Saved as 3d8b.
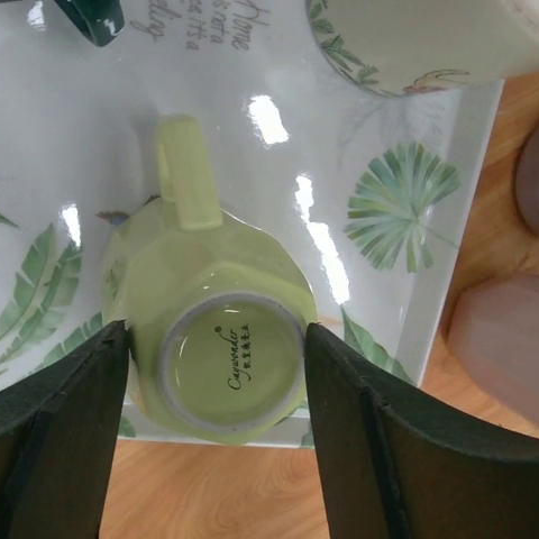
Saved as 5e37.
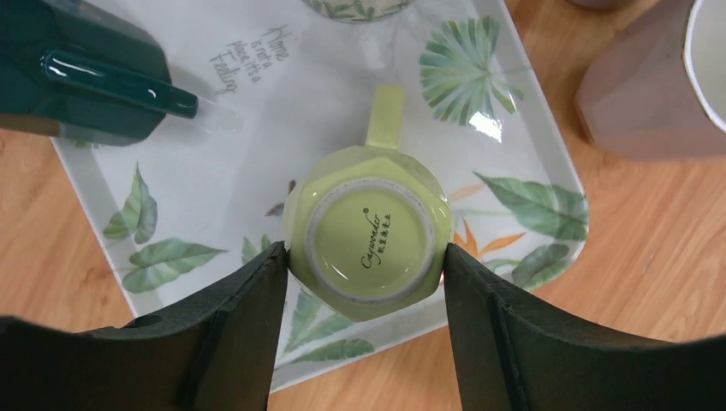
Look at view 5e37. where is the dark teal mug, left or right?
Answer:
Left
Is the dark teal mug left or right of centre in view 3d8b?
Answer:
Left
